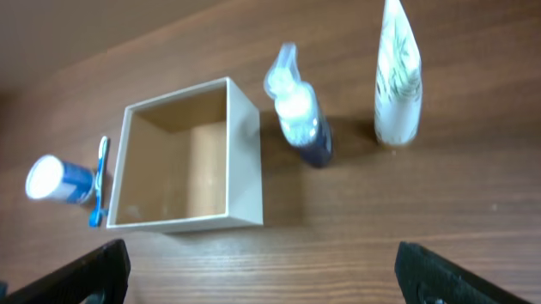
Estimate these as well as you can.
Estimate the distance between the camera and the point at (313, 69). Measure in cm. 45
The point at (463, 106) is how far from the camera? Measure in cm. 35
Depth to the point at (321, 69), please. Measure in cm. 44
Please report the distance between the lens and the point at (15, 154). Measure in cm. 69
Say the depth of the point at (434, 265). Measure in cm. 8
